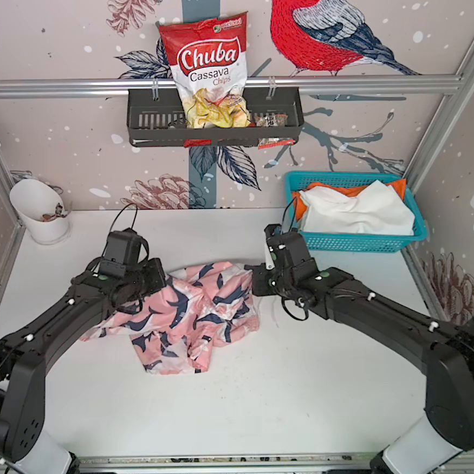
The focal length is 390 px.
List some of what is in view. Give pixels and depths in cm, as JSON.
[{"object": "white ceramic cup", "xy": [40, 207], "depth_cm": 109.8}]
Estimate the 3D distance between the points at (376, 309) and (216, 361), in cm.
45.5
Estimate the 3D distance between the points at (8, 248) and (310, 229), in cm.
90.7
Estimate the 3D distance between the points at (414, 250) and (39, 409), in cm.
113.6
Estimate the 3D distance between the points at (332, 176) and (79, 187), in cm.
77.8
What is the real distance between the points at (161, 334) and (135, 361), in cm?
8.7
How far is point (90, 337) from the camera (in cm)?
92.0
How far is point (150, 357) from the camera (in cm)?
91.0
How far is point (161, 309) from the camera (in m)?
0.923
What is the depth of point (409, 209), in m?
1.081
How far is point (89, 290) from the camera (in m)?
0.629
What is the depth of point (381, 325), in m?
0.543
